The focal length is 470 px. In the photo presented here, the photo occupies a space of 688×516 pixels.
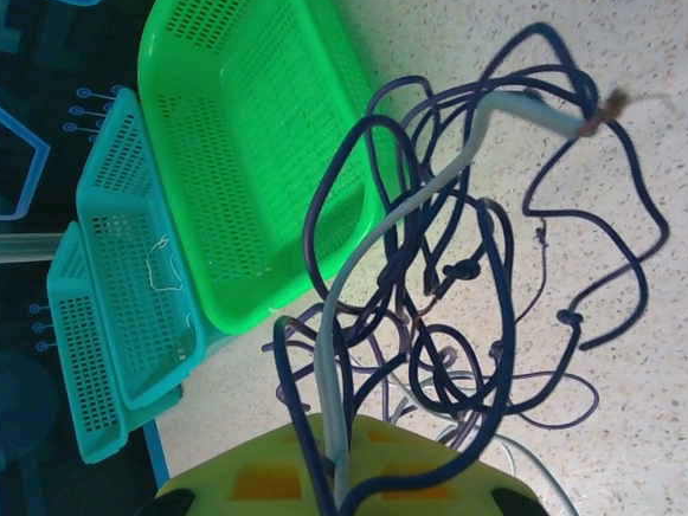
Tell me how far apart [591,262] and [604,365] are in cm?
6.9

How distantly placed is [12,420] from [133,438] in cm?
19.9

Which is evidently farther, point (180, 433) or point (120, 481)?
point (120, 481)

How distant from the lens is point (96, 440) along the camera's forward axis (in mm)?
781

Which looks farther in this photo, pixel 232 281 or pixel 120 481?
pixel 120 481

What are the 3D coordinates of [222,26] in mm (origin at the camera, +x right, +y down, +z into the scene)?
(-141, -268, 533)

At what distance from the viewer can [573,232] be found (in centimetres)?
31.6

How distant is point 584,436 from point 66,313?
0.872 m

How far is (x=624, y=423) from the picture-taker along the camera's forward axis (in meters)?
0.301

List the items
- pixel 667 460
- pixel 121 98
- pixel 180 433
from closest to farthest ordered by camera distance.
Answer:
pixel 667 460 → pixel 121 98 → pixel 180 433

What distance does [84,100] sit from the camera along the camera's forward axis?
615mm

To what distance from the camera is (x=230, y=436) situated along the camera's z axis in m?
0.633

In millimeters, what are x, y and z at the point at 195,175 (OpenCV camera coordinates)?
(-167, -93, 521)

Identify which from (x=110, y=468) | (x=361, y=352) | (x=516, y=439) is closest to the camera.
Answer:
(x=516, y=439)

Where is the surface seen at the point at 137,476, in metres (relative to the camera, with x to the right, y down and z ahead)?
(-0.377, 0.400, 0.828)

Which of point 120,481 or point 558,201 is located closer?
point 558,201

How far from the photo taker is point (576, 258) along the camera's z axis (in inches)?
12.44

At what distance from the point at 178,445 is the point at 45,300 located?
0.388 meters

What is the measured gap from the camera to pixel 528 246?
33.8 centimetres

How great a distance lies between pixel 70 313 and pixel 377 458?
94.6cm

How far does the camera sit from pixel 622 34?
0.955ft

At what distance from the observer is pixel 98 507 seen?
770 millimetres

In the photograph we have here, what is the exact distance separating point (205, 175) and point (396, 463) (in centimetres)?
50.3
